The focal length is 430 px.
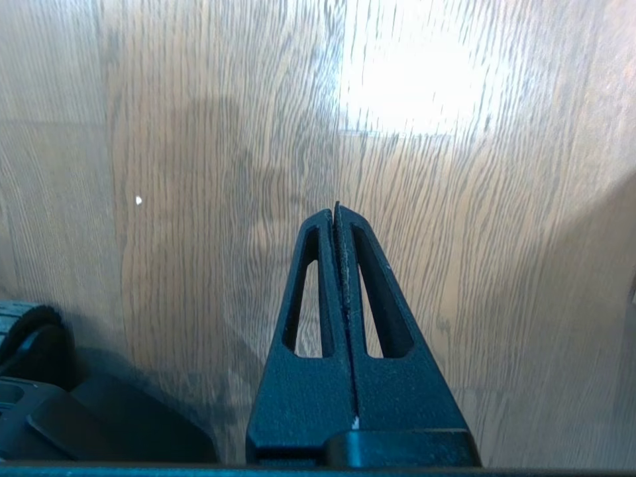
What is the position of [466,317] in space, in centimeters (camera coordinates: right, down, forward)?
(18.0, 9.7, 53.0)

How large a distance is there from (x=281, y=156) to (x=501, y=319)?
0.332 meters

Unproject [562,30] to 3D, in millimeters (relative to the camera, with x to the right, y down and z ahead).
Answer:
(249, -212, 442)

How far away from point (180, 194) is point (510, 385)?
477 millimetres

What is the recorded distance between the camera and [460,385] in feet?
1.826

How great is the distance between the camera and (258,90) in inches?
17.73

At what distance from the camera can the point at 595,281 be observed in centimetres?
51.8

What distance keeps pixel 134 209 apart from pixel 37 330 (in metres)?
0.172

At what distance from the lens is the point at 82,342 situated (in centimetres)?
53.3

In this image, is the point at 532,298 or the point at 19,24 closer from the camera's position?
the point at 19,24

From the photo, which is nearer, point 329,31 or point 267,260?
point 329,31

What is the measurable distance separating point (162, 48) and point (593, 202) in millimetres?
502

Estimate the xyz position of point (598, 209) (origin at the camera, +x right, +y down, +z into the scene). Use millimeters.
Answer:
(317, -33, 493)

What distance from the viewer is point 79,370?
21.45 inches

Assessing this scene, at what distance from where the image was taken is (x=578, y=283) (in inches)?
20.40

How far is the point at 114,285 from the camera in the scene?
0.511 metres

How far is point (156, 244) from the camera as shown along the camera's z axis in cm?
49.7

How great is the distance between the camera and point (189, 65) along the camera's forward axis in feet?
1.449

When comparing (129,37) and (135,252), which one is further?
(135,252)

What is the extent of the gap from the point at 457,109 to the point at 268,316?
321 mm

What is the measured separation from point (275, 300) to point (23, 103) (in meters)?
0.358
